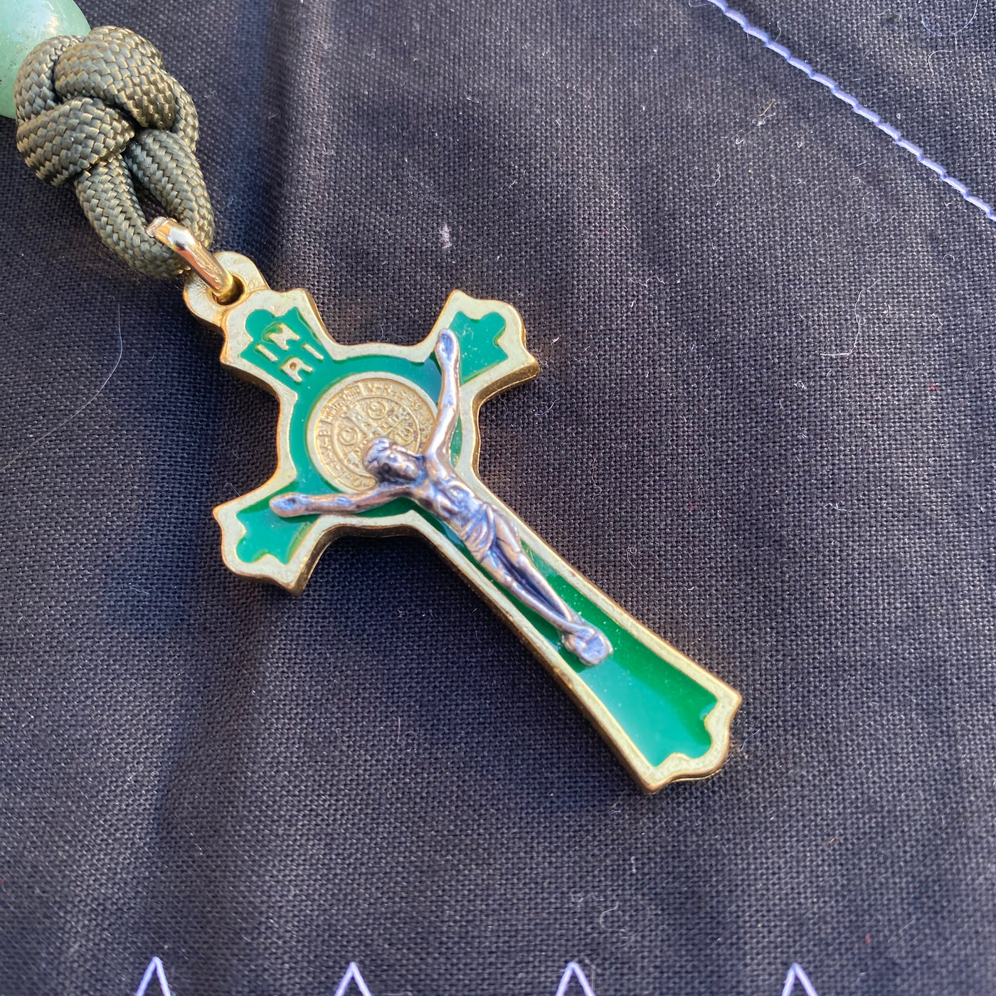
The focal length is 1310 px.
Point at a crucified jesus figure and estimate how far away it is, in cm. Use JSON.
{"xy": [458, 511], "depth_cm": 7.7}
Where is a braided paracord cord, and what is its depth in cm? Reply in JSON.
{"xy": [114, 139], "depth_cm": 8.2}
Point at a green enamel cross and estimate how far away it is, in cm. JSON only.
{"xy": [403, 412], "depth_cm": 8.1}
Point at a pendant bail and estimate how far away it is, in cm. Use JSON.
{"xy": [195, 257], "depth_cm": 7.9}
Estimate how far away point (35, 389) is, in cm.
8.3
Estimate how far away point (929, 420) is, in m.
0.081
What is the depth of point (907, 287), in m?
0.083
